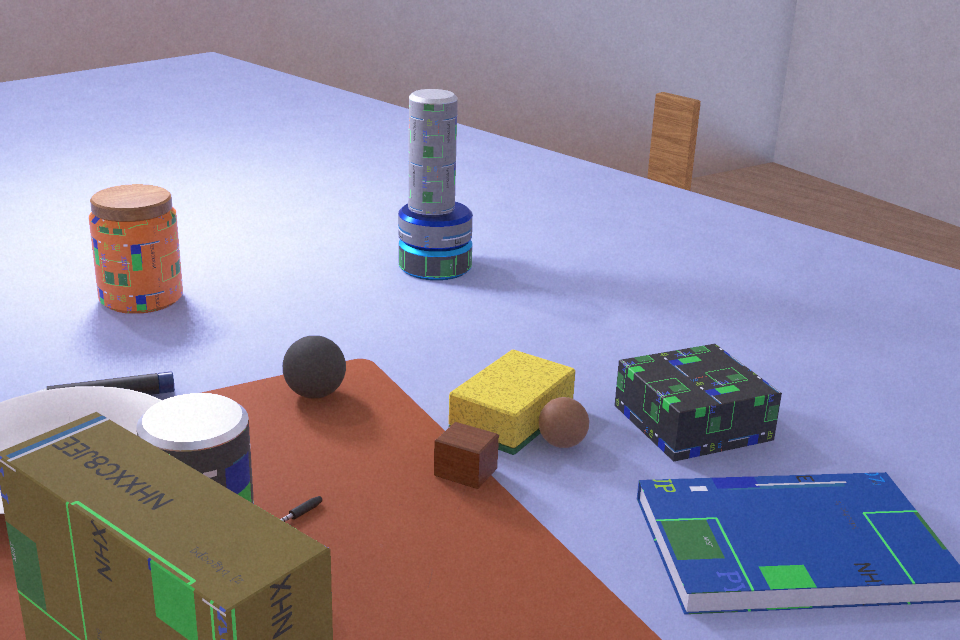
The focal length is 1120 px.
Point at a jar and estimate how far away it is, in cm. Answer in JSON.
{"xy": [135, 248], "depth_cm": 113.2}
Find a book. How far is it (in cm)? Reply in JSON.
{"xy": [795, 543], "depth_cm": 80.9}
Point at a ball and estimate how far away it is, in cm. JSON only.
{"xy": [563, 422], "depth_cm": 92.8}
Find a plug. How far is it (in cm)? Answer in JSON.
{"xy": [303, 508], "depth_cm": 84.8}
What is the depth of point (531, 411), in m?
0.945
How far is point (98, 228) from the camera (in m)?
1.130
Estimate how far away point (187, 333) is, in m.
1.129
